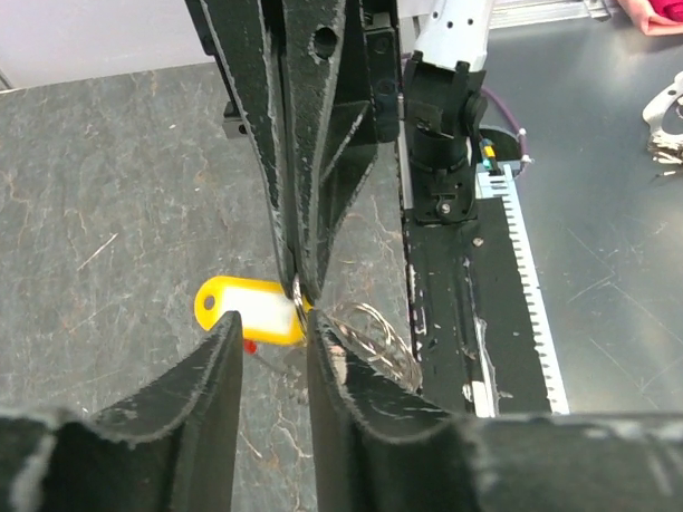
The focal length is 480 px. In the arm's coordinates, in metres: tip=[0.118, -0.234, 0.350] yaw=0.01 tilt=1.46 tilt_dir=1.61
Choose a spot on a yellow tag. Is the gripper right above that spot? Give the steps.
Yellow tag: at (252, 297)
Spot straight below the gripper: (286, 344)
Offset right in the image ≈ -0.011 m
Offset up in the image ≈ 0.015 m
Image right, in the arm's axes = (cos(yaw), sin(yaw)) = (cos(0.01), sin(0.01)) = (1.000, 0.010)
Image up, in the arm's axes = (-sin(yaw), cos(yaw)) = (-0.010, 1.000)
Move = offset right · image right + offset up · image up = -0.011 · (1.000, 0.010) + 0.015 · (-0.010, 1.000) = (-0.011, 0.015) m
Goal = tip + move = (0.118, -0.234) + (-0.011, 0.015) = (0.107, -0.219) m
Distance to move = √((-0.011)² + 0.015²) = 0.019 m
Lined up (within 0.02 m)? 0.019 < 0.02, so yes
